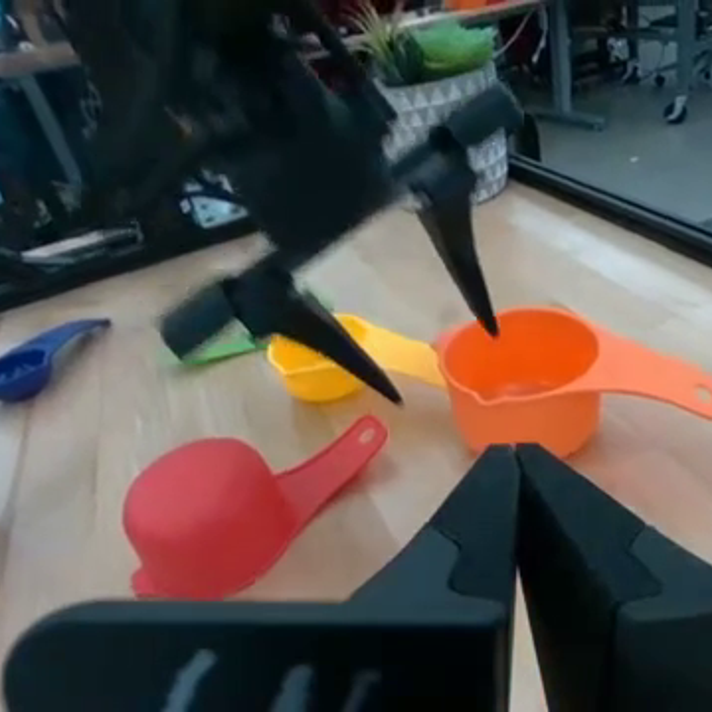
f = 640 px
> If the image is read out row by row starting from the top, is the red cup @ (218, 513) reached before the orange cup @ (531, 376)?
no
> In the unaltered camera image, is the red cup @ (218, 513) to the left or right of the gripper?
left
> With x increasing to the right across the image, is the x-coordinate of the red cup @ (218, 513) greater than that of the orange cup @ (531, 376)?
no
> If the orange cup @ (531, 376) were shoved to the left across the picture, would it head toward the middle or the edge?
the middle
